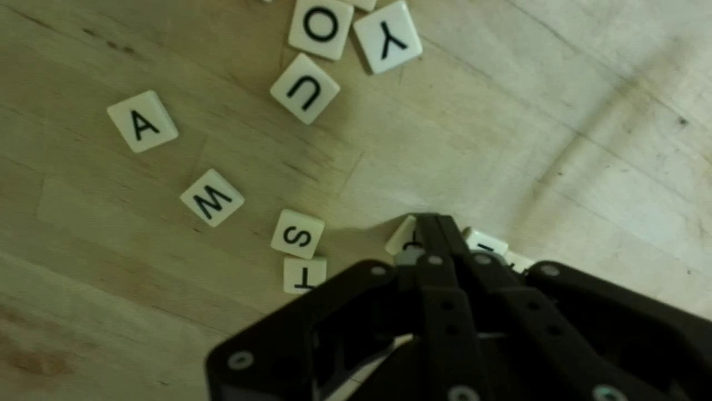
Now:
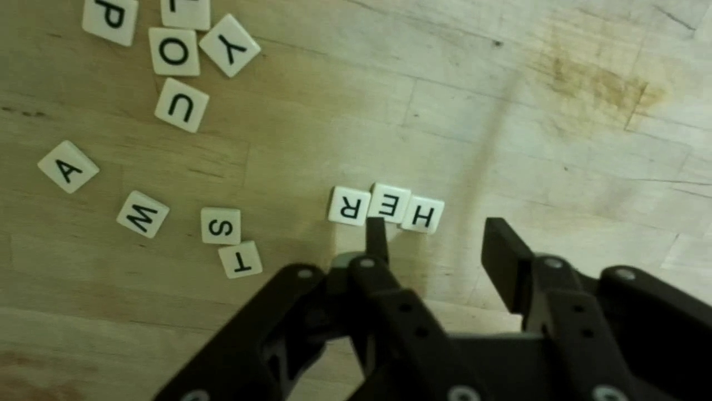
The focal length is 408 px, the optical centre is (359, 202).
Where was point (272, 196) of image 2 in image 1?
[365, 217]
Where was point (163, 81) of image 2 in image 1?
[293, 54]
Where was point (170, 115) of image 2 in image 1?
[288, 97]
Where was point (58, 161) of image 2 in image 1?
[133, 112]
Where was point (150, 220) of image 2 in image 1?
[219, 208]
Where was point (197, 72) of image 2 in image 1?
[337, 57]
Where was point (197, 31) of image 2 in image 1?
[356, 8]
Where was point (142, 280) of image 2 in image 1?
[183, 267]
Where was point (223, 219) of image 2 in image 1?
[303, 228]
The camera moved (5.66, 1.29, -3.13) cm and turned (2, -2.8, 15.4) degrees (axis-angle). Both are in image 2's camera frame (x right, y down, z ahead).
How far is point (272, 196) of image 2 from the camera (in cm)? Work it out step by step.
Match in image 1: (365, 217)
Lens distortion: small
Corrected for the turn = (365, 217) rotated by (-2, 2.8, -15.4) degrees = (390, 226)
Parallax in x = 390 - 272 = 118 px
Pixels from centre = 390 - 359 = 31 px
Depth = (focal length * move right - pixels from centre * move ahead) / parallax = (408 * 5.66 - 31 * (-3.13)) / 118 = (2309.28 - (-97.03)) / 118 = 2406.31 / 118 = 20.4 cm
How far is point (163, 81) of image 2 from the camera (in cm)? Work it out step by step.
Match in image 1: (293, 54)
Lens distortion: small
Corrected for the turn = (293, 54) rotated by (-2, 2.8, -15.4) degrees = (279, 91)
Parallax in x = 279 - 163 = 116 px
Pixels from centre = 279 - 359 = -80 px
Depth = (focal length * move right - pixels from centre * move ahead) / parallax = (408 * 5.66 - (-80) * (-3.13)) / 116 = (2309.28 - 250.4) / 116 = 2058.88 / 116 = 17.7 cm
